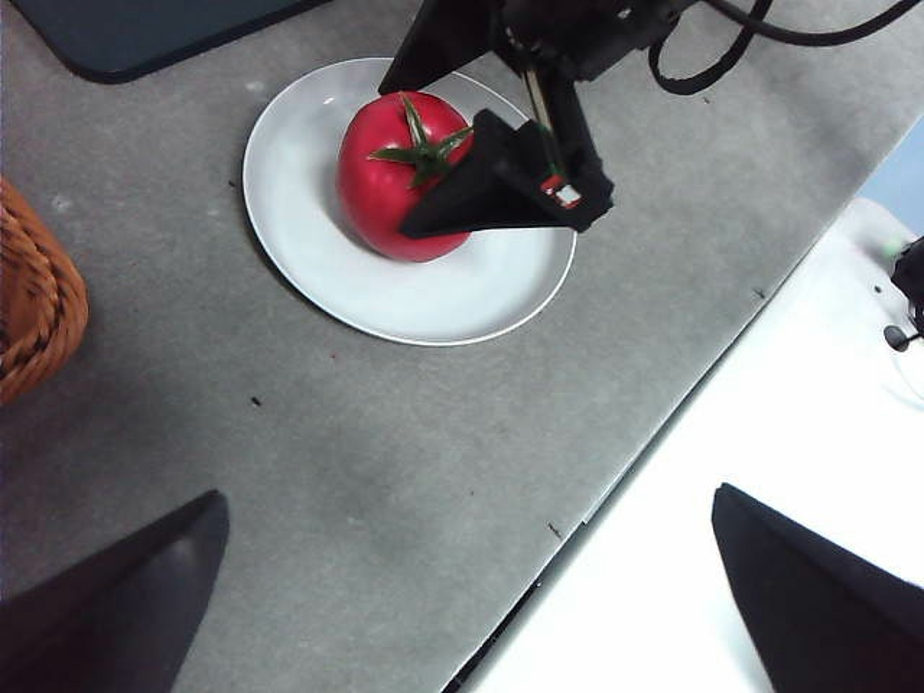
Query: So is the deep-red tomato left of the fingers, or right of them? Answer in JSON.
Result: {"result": "left"}
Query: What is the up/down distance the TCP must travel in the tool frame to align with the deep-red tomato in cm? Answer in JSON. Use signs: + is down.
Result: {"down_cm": -3.2}
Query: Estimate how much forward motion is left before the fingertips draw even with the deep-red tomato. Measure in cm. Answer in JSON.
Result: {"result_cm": 22.2}
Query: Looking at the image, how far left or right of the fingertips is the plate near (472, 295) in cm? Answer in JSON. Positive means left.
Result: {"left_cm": 0.1}
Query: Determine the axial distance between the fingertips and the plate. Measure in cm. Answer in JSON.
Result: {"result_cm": 24.9}
